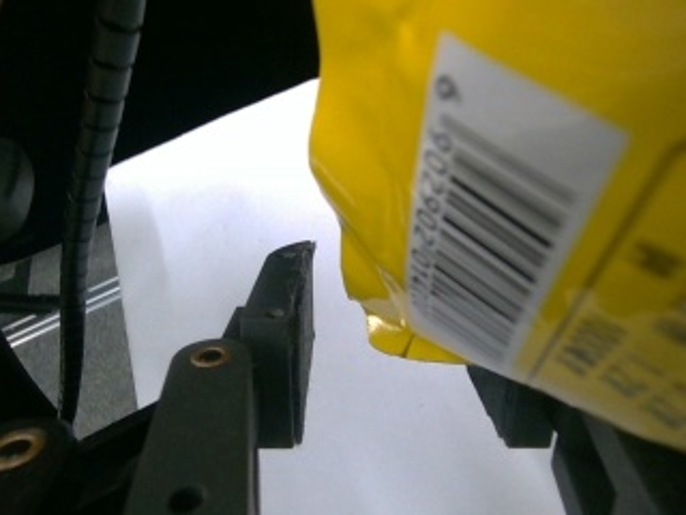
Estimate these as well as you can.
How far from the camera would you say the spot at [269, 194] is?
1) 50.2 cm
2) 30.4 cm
2
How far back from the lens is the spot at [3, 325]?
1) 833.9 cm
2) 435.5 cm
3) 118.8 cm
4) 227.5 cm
3
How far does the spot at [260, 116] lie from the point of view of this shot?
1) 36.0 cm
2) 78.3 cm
1
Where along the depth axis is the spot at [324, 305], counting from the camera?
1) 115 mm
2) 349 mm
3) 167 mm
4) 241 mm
4
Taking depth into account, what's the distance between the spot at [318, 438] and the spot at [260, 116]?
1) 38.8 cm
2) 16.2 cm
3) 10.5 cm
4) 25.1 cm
4
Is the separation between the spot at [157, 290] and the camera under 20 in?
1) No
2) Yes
2
